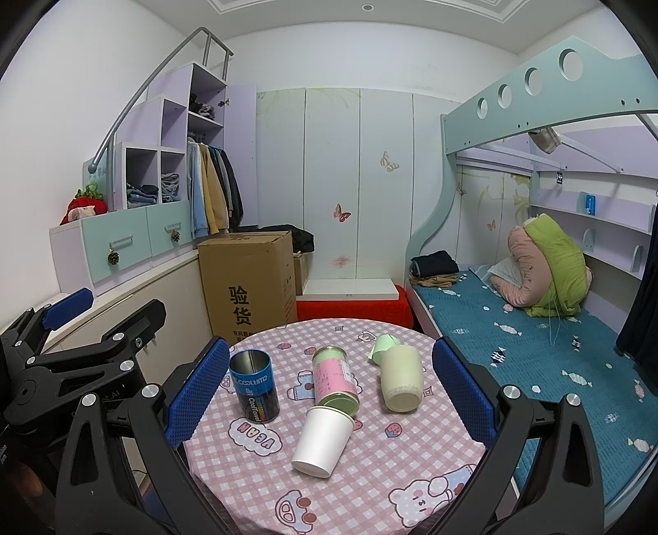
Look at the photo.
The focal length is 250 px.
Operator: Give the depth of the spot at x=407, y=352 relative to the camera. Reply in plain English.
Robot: Estimated at 1.4ft.
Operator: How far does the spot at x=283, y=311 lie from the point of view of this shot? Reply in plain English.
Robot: Maybe 4.2ft.
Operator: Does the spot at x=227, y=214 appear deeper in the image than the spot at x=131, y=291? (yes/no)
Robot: Yes.
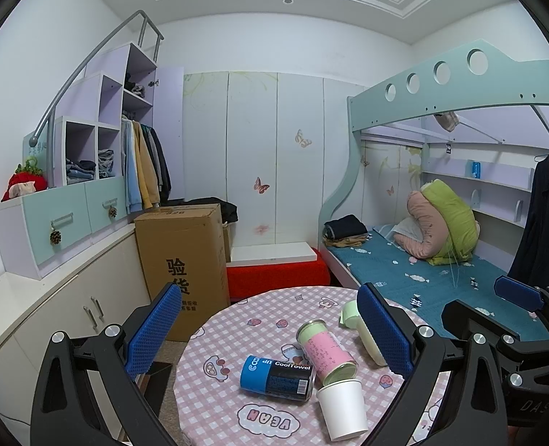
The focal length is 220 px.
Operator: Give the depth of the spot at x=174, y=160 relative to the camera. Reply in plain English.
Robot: Estimated at 5.1ft.
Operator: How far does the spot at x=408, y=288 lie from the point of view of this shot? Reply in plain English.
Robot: Maybe 3.4ft.
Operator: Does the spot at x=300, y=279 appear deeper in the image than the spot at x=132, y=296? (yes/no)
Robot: Yes.
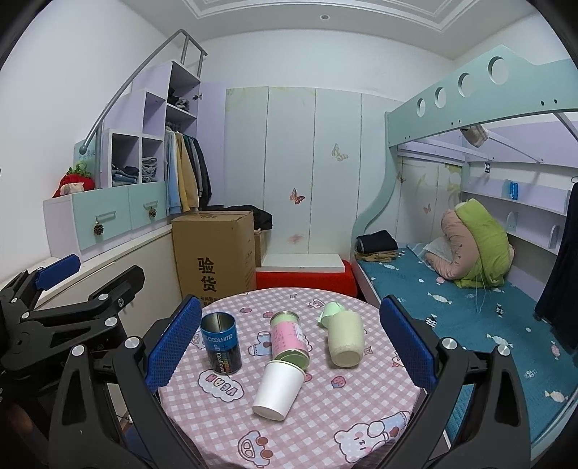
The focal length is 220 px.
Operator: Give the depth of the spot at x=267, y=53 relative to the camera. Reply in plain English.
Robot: Estimated at 5.0ft.
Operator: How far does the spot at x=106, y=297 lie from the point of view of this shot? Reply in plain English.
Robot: Maybe 0.3ft.
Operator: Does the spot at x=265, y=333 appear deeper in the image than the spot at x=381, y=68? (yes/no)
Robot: No.
